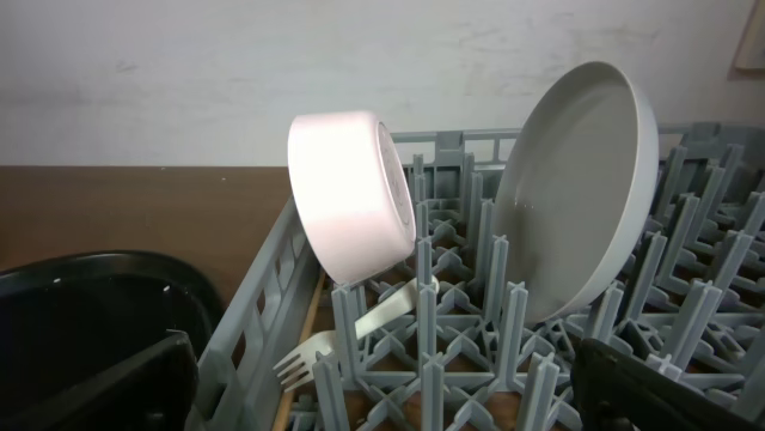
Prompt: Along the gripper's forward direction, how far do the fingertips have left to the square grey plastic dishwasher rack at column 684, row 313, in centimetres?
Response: 11.6 cm.

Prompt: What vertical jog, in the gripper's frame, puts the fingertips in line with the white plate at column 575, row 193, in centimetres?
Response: Down 2.3 cm.

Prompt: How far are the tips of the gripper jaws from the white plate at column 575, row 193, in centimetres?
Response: 21.6 cm.

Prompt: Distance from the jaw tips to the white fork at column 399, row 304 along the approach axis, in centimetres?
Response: 18.2 cm.

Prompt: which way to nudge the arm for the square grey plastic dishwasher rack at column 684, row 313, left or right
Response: Right.

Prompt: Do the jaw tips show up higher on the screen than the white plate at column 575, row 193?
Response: No.

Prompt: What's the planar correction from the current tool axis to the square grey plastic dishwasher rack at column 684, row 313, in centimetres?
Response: Right 18.3 cm and down 7.9 cm.

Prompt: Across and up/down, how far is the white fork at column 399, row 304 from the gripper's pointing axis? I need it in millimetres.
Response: Right 16 mm and down 124 mm.

